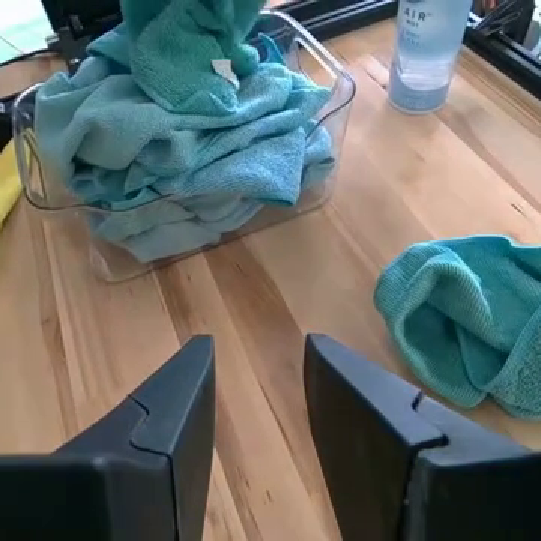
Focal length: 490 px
[INFO] the top teal towel at (182, 35) in-plane gripper correction: Left 4 centimeters; up 9 centimeters.
[INFO] finger-to-teal cloth at (516, 328) gap: 25 centimeters.
[INFO] gripper advance to level with the top teal towel at (182, 35): 27 centimeters.
